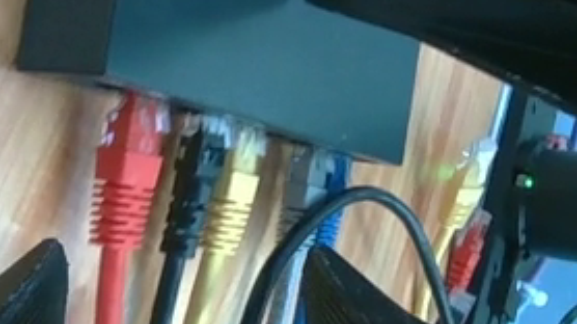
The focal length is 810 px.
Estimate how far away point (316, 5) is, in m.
0.21
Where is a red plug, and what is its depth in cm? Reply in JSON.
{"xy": [129, 148], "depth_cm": 17.7}
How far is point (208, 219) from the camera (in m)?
0.21
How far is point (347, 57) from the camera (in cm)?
23.8
